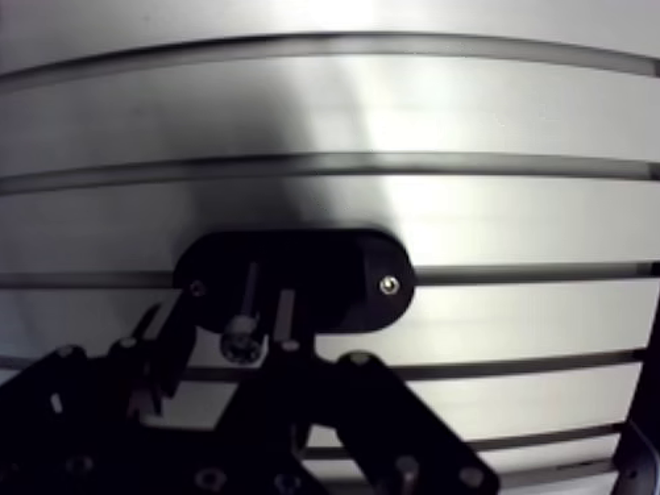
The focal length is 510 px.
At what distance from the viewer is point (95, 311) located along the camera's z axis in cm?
22.8

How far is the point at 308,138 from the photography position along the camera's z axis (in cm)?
20.2

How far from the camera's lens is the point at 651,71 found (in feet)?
0.65

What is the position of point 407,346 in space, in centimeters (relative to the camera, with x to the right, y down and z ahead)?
(3.6, 4.6, 23.2)

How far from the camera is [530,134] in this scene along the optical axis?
20.0 centimetres

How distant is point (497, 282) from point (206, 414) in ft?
0.52

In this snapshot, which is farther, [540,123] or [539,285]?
[539,285]

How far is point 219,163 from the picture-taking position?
0.698 feet

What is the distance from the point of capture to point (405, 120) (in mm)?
200

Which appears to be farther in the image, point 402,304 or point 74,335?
point 74,335

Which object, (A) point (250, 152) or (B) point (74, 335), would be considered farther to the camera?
(B) point (74, 335)

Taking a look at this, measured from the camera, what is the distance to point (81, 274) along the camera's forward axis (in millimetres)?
228

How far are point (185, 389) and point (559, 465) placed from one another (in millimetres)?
218

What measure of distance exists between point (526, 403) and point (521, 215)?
0.10 metres

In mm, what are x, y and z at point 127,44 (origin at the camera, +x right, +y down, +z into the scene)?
(-86, -87, 189)

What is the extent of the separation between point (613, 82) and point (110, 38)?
0.725 ft

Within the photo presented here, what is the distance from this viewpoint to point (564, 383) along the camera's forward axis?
0.24 m

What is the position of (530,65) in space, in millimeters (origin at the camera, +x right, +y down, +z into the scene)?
(84, -77, 192)

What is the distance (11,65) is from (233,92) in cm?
11.2

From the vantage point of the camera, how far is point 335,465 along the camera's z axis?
0.25 metres

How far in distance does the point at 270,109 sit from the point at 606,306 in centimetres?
18.5
